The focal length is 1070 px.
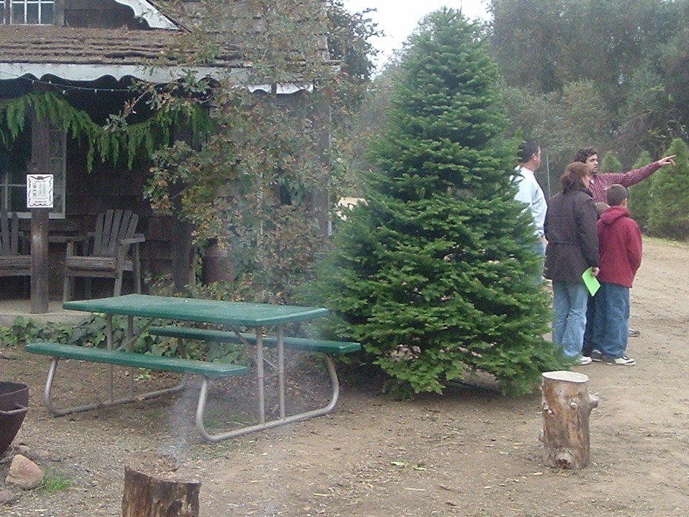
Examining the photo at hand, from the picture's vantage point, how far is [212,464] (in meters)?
6.56

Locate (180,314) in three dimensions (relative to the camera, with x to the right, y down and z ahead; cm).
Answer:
(-111, 38, 724)

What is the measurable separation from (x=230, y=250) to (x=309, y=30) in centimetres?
199

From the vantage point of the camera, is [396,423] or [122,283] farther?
[122,283]

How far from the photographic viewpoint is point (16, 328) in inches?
427

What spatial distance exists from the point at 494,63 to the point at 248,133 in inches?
82.9

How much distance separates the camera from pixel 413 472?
648 cm

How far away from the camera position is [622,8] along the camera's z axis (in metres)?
38.7

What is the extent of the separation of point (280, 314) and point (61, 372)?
3.42 meters

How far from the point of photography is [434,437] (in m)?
7.33

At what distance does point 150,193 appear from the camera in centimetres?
922

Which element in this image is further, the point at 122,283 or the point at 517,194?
the point at 122,283

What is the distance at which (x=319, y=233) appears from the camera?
9.21 m

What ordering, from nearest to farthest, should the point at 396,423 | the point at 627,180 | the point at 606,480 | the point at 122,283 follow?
the point at 606,480 → the point at 396,423 → the point at 627,180 → the point at 122,283

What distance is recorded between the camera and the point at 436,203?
8189 millimetres

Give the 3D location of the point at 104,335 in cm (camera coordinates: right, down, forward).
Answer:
(-226, 73, 1003)

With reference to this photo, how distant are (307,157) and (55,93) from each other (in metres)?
3.39

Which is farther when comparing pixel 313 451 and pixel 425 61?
pixel 425 61

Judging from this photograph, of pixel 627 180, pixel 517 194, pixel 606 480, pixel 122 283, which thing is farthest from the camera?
pixel 122 283

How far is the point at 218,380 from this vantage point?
29.6 feet

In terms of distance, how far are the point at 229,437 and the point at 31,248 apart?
618cm

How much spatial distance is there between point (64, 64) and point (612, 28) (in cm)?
3164

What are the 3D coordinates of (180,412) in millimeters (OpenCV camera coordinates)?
(-1223, 1151, 8003)
